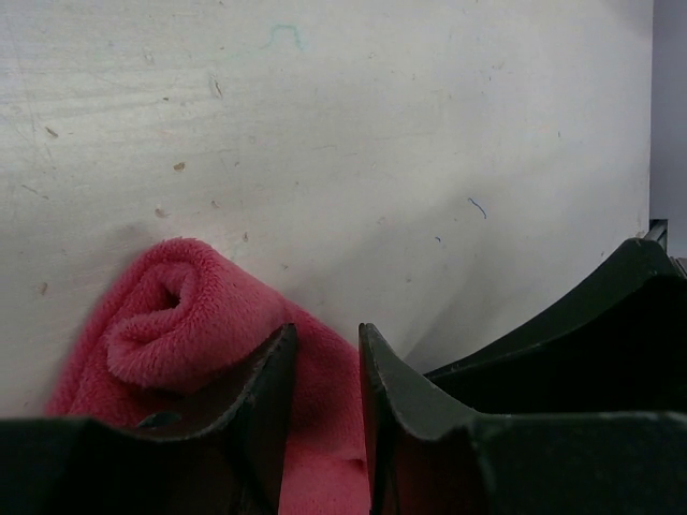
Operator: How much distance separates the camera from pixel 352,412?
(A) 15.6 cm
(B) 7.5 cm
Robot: A
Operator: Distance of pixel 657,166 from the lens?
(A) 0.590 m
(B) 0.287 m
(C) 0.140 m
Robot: A
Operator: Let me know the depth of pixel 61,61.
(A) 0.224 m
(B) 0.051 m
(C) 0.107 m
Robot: C
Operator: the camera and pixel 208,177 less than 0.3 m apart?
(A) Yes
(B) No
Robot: A
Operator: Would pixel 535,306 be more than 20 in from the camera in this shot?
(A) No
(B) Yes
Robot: A
